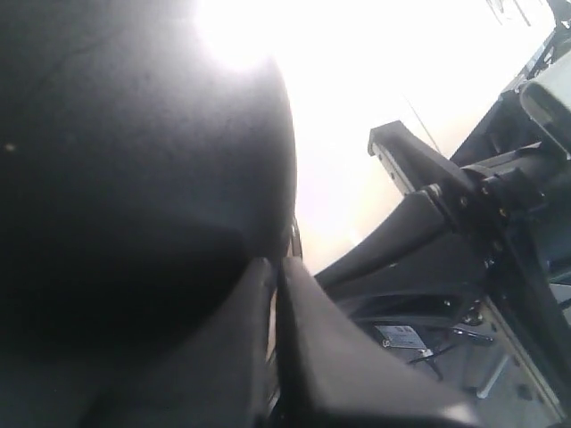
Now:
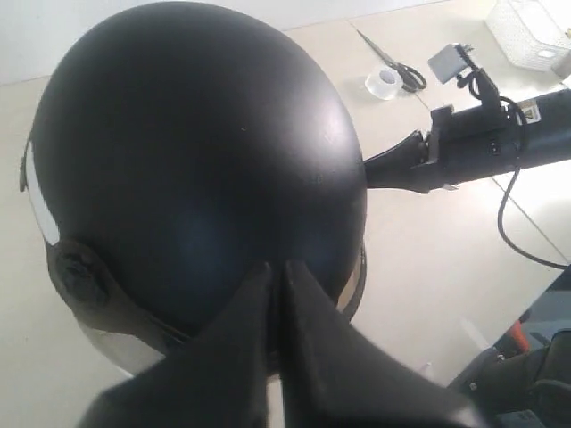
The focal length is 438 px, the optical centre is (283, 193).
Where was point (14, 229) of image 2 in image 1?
out of view
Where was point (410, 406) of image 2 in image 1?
on the gripper
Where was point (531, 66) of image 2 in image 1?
out of view
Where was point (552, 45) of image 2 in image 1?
out of view
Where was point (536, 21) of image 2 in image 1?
out of view
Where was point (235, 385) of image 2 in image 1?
on the gripper
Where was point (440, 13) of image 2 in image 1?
out of view
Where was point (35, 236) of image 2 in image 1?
out of view
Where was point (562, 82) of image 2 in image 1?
out of view
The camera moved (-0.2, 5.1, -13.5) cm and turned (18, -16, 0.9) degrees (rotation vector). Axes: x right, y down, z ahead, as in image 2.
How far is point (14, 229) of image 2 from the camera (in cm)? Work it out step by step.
Same point in image 1: out of view, so can't triangulate
Depth ≈ 55.1 cm
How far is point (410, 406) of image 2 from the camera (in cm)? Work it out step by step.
Same point in image 1: it moves with the camera, so can't triangulate
Depth ≈ 5.4 cm
